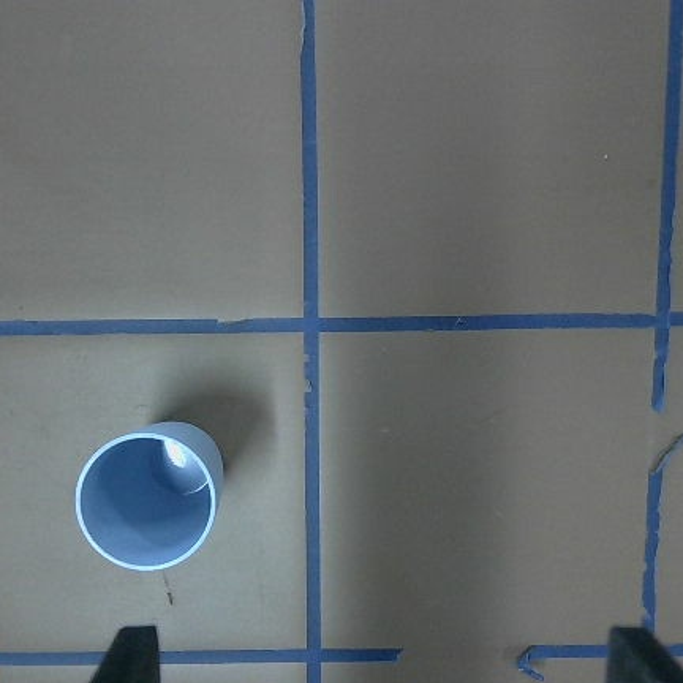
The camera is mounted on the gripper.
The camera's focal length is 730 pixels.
How far from the camera would you say the cup @ 149,486 is?
Answer: 51.0 cm
In which direction and by how much should the end effector translate sideways to align with the cup @ 149,486?
Answer: left 13.2 cm
